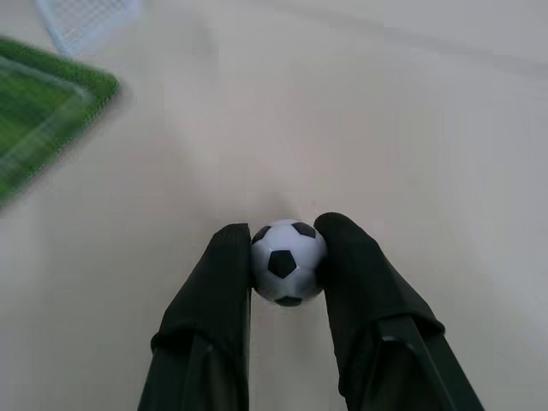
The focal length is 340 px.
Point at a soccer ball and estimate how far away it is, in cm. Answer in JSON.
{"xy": [288, 261], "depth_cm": 8.0}
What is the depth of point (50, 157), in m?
0.151
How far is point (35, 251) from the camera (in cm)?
12.5
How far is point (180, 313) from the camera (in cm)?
6.2
